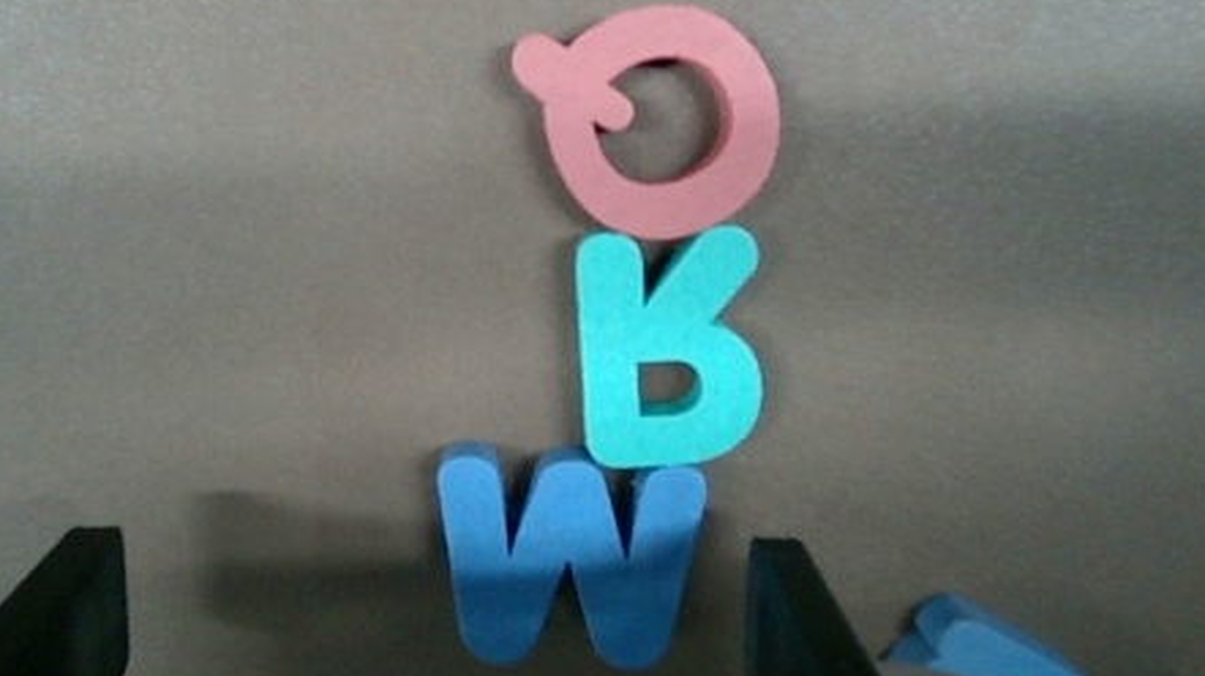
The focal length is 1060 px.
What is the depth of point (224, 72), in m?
0.152
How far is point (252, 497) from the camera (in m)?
0.157
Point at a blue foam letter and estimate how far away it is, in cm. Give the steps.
Location: (505, 584)
Edges: (449, 550), (689, 563)
Size in pixels = √((689 - 449)² + (563 - 550)²) = 240 px
Physical size ≈ 3.4 cm
Depth = focal length · physical size / size in pixels = 1060 · 3.4 / 240 = 15.0 cm
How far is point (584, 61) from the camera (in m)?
0.146
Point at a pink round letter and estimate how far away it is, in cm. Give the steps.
Location: (571, 74)
Edges: (615, 14), (711, 225)
Size in pixels = √((711 - 615)² + (225 - 14)²) = 232 px
Physical size ≈ 3.2 cm
Depth = focal length · physical size / size in pixels = 1060 · 3.2 / 232 = 14.6 cm
